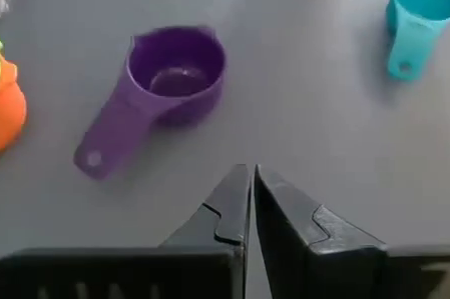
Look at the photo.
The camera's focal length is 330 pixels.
the blue measuring cup alignment move from the gripper's centerline	19.5 centimetres right and 5.5 centimetres up.
the blue measuring cup camera range	34.5 centimetres.
